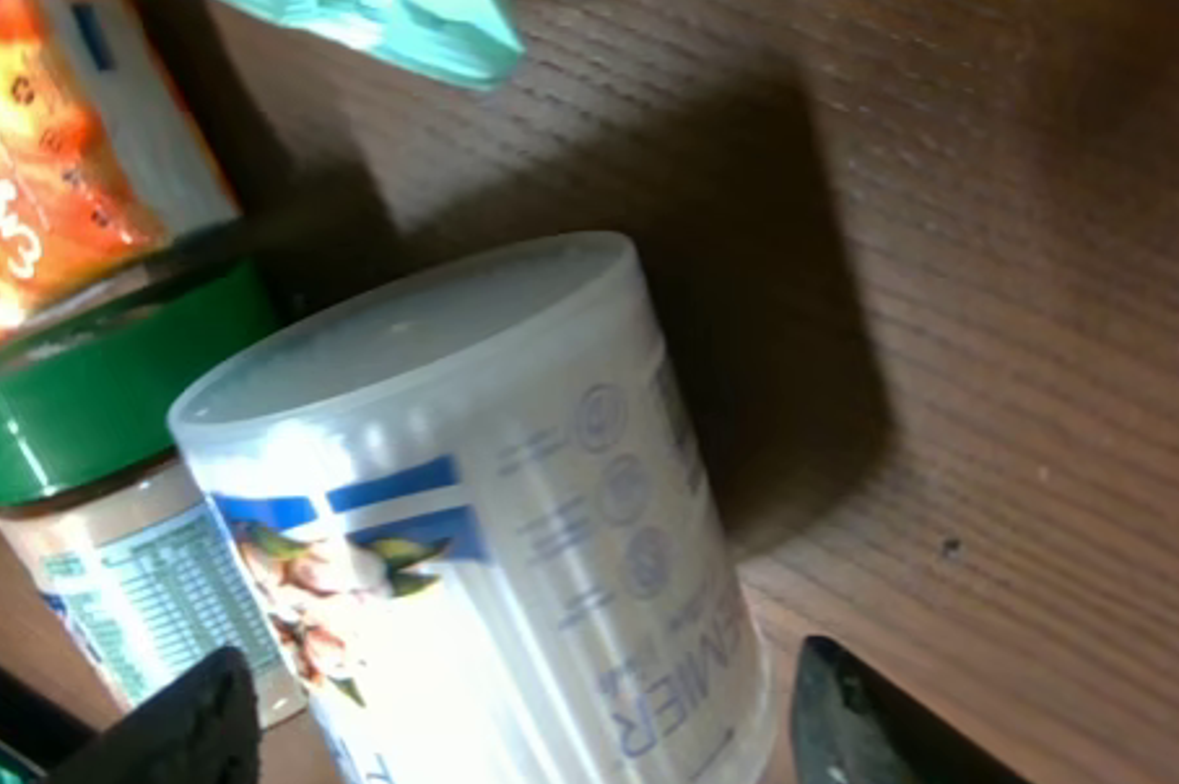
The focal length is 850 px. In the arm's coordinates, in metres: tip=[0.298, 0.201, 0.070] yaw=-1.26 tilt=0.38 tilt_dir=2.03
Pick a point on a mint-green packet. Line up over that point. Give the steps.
Mint-green packet: pixel (403, 1)
Where the gripper would land: (537, 659)
Offset right in the image: about -0.042 m
Offset up in the image: about 0.070 m
Image right, in the arm's axes = (cos(yaw), sin(yaw)) = (cos(-1.26), sin(-1.26)) = (0.306, -0.952)
Image up, in the arm's axes = (-sin(yaw), cos(yaw)) = (0.952, 0.306)
Move = offset right * image right + offset up * image up = -0.042 * (0.306, -0.952) + 0.070 * (0.952, 0.306) = (0.054, 0.061) m
Target = tip + move = (0.298, 0.201) + (0.054, 0.061) = (0.352, 0.262) m
Length of the move = sqrt(0.054^2 + 0.061^2) = 0.081 m
Already lined up (within 0.02 m)? 0.081 >= 0.02, so no
